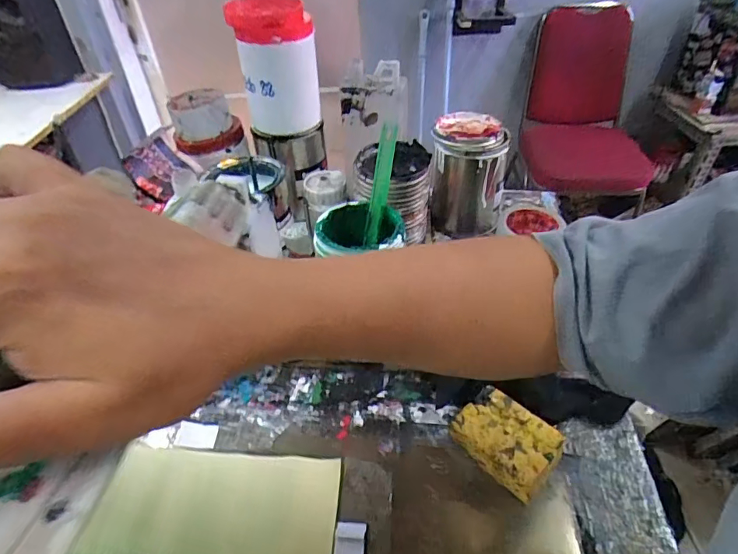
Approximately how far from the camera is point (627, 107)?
1.898 metres

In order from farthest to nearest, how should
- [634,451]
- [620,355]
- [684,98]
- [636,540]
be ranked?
[684,98], [634,451], [636,540], [620,355]

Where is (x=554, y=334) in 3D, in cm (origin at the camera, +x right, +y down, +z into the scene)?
(12.0, 3.7, 30.3)

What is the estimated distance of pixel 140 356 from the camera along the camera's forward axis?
15.9 cm

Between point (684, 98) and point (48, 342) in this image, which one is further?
point (684, 98)

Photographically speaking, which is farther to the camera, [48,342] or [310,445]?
[310,445]

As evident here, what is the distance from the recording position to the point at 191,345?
0.563ft

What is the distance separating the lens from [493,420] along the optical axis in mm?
472

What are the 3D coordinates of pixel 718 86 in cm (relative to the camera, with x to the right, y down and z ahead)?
(122.6, -66.7, 165.0)

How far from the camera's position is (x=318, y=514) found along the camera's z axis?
17.06 inches

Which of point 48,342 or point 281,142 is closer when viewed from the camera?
point 48,342

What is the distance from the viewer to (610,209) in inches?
82.58

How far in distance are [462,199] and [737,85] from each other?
1.529 m

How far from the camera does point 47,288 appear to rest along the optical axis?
148 millimetres

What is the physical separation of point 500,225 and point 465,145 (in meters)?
0.168

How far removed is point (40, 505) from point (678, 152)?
8.220ft

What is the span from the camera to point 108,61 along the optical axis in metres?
1.771

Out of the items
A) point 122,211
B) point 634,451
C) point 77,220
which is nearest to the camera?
point 77,220

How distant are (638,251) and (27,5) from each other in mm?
1969

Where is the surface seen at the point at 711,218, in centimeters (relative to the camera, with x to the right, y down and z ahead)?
(18.0, -3.1, 24.7)

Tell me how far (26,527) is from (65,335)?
59mm

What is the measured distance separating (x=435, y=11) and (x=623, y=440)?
1741mm

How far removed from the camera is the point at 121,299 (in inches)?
6.34
